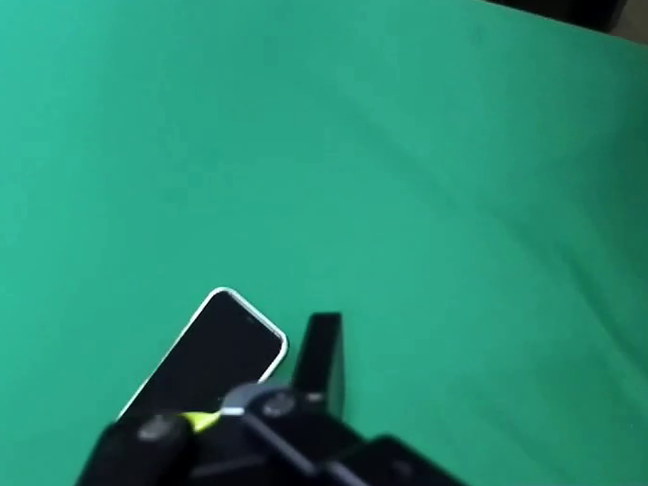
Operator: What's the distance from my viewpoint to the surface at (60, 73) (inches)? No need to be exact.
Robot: About 23 inches.
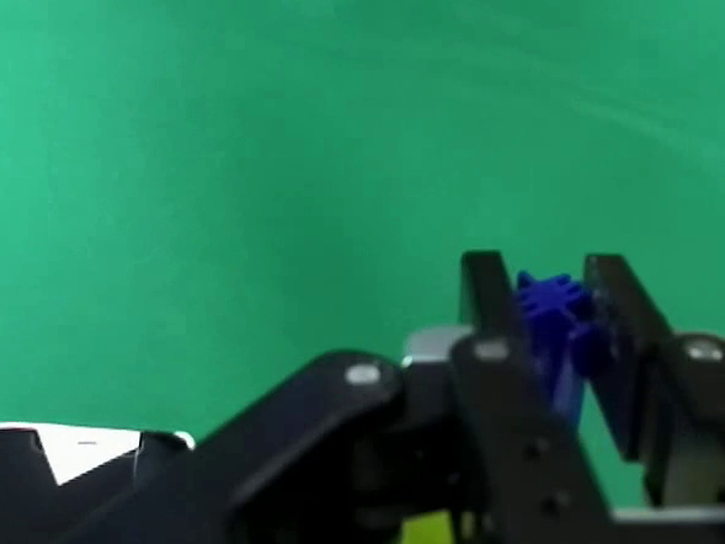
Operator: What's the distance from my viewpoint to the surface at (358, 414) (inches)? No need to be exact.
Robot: About 4 inches.
